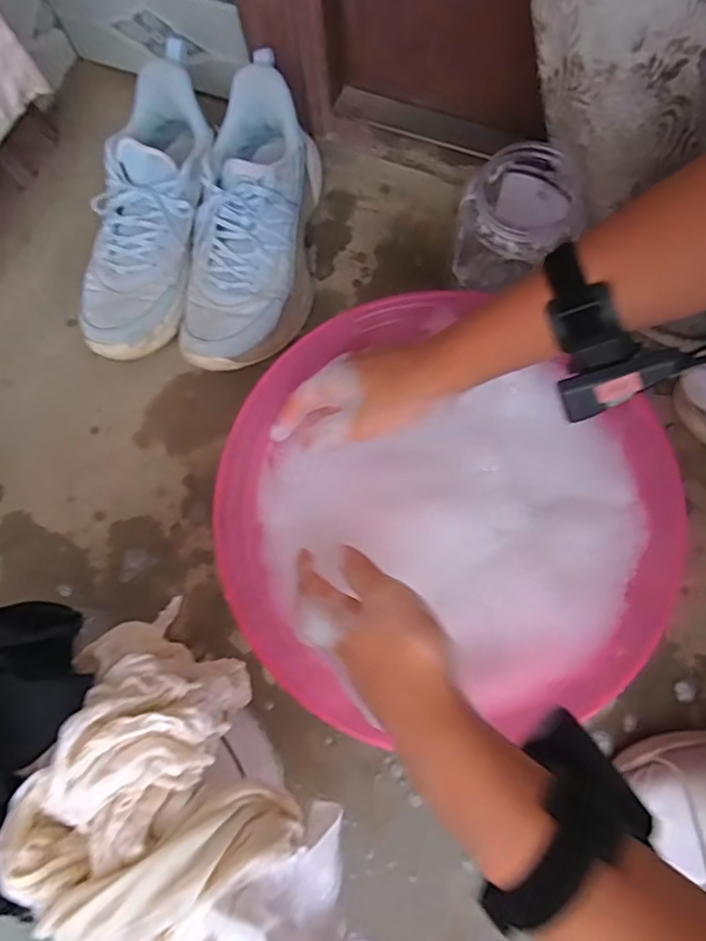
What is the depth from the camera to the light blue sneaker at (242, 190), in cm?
54.7
